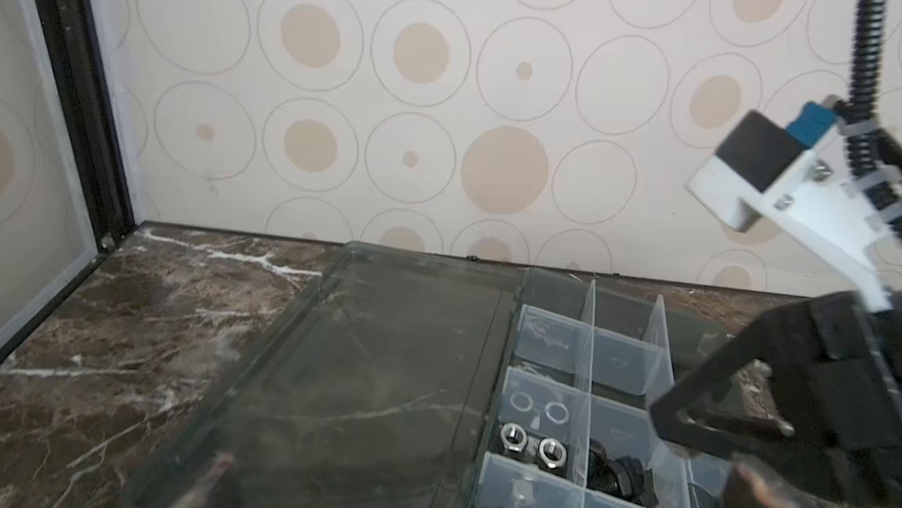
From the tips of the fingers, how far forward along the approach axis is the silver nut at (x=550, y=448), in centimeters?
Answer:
Roughly 19.5 centimeters
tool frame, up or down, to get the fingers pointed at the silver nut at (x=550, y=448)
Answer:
Down
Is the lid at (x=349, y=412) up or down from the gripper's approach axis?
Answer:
Down
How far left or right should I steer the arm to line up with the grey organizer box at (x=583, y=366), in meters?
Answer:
Right by 0.087 meters
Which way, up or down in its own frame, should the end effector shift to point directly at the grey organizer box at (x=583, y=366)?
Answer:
Down
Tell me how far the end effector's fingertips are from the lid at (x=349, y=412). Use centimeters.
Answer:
Roughly 31.7 centimeters
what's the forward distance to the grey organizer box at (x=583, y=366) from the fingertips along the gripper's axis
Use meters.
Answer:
Roughly 0.245 meters
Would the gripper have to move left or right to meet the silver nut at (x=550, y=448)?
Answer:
Right
